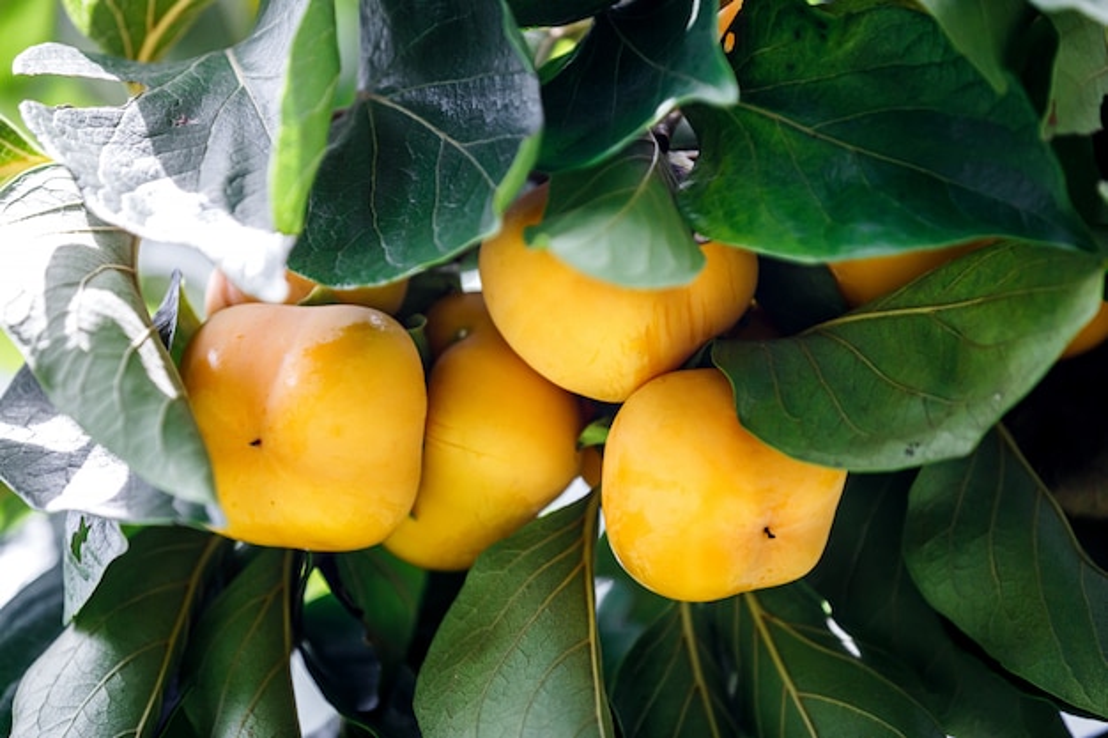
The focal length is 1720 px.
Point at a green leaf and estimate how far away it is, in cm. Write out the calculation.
Pixel: (917, 360)
Endpoints: (747, 427), (1101, 285)
Apparent size = √((1101 − 747)² + (427 − 285)²) = 381 px
Real size ≈ 9.7 cm
Depth = focal length × real size / apparent size = 1720 × 9.7 / 381 = 43.8 cm
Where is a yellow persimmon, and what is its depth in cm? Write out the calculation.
Pixel: (604, 314)
Endpoints: (487, 296), (735, 321)
Apparent size = √((735 − 487)² + (321 − 296)²) = 249 px
Real size ≈ 6.8 cm
Depth = focal length × real size / apparent size = 1720 × 6.8 / 249 = 47.0 cm
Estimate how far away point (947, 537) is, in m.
0.508
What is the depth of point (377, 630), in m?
0.607
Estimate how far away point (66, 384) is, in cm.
42.2
